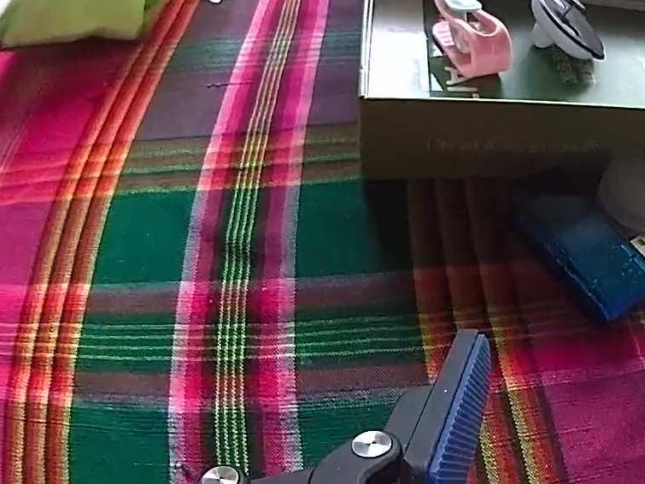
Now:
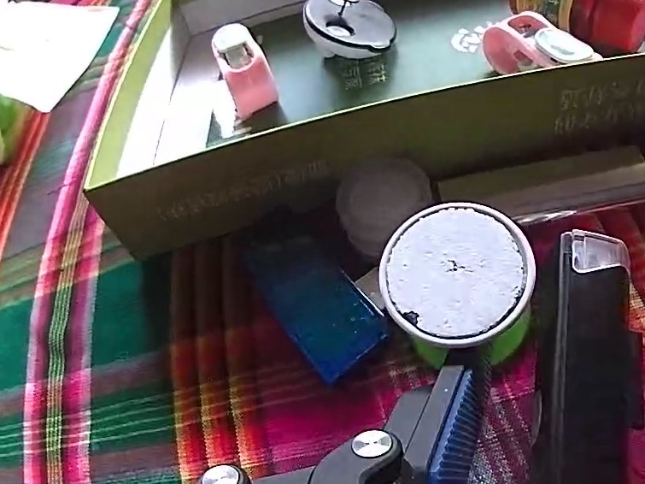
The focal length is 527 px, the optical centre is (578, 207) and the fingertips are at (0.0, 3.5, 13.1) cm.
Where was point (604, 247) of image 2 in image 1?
out of view
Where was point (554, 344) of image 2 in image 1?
out of view
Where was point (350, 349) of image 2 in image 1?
[628, 297]
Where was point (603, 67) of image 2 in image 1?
out of view
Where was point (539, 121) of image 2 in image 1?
out of view
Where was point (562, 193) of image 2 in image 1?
out of view
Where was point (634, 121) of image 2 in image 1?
out of view
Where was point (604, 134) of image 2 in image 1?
out of view
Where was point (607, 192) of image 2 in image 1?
out of view
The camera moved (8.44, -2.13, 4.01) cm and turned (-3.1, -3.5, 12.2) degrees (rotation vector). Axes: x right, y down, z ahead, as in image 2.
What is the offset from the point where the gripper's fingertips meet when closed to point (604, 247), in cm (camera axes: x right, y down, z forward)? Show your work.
In image 1: out of view, so can't triangulate
Depth ≈ 12.5 cm
Right of the camera = (x − centre x) × depth / focal length = (604 − 578) × 12.5 / 527 = 0.6 cm
Down from the camera = (y − centre y) × depth / focal length = (247 − 207) × 12.5 / 527 = 0.9 cm
From the fingertips = (right, down, depth) − fingertips = (0.6, 0.9, 12.5) − (0.0, 3.5, 13.1) = (0.6, -2.6, -0.6) cm
Between the fingers? no
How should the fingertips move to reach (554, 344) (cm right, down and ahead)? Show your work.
In image 1: out of view, so can't triangulate
Depth ≈ 10.8 cm
Right of the camera = (x − centre x) × depth / focal length = (554 − 578) × 10.8 / 527 = -0.5 cm
Down from the camera = (y − centre y) × depth / focal length = (344 − 207) × 10.8 / 527 = 2.8 cm
From the fingertips = (right, down, depth) − fingertips = (-0.5, 2.8, 10.8) − (0.0, 3.5, 13.1) = (-0.5, -0.7, -2.3) cm
Between the fingers? maybe
